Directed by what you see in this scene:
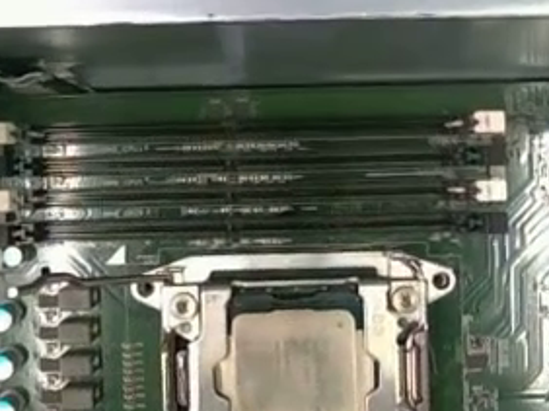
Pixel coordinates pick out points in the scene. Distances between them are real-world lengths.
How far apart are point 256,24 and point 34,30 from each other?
0.097 ft

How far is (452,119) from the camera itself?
0.796 feet

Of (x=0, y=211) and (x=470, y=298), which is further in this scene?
(x=470, y=298)

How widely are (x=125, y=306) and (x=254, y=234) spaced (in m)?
0.05

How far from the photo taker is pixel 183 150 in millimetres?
244

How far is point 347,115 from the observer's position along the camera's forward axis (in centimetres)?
24.5

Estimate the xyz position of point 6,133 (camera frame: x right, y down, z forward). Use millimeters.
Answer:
(-79, -21, 226)

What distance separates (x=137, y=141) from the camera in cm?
24.4

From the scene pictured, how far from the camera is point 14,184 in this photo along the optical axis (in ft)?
0.77

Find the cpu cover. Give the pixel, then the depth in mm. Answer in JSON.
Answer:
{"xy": [211, 359], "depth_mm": 241}

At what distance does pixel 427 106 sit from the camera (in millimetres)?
243

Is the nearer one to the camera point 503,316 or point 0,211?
point 0,211

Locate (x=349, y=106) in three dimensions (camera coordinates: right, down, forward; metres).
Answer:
(0.024, -0.031, 0.243)

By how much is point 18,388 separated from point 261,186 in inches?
3.96

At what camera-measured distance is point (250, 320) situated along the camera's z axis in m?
0.24

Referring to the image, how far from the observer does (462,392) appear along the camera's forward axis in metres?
0.25
